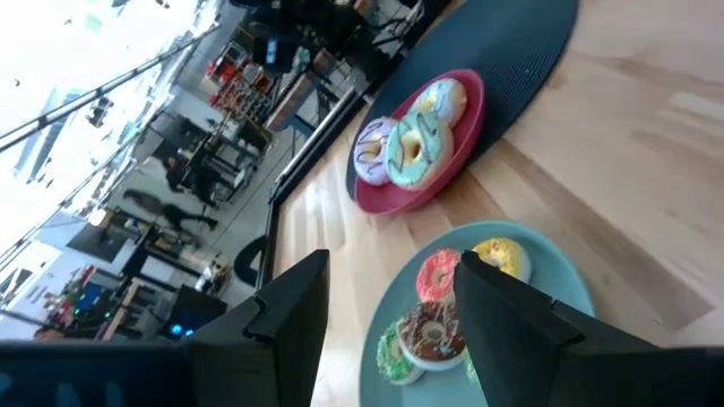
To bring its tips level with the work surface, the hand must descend 15.2 centimeters.
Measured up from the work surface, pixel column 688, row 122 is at 0.0 centimeters.
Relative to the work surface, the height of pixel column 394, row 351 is 1.9 centimeters.
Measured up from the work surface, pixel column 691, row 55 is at 0.0 centimeters.
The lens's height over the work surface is 21.8 centimeters.
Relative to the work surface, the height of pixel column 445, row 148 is 2.9 centimeters.
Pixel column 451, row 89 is 3.3 centimeters above the work surface.
